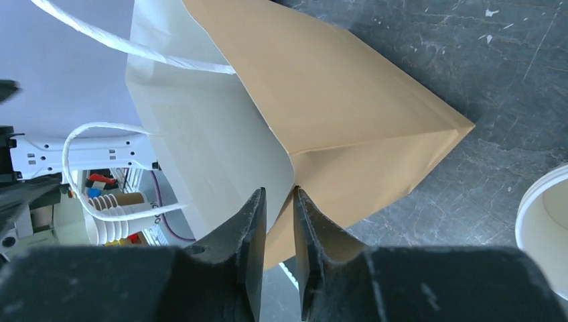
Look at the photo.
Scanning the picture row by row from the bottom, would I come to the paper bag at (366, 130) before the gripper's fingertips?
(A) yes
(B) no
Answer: B
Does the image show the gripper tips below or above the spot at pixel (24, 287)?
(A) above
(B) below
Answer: A
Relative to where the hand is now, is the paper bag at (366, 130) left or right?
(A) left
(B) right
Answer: B
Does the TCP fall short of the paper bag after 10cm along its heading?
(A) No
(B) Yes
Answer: A
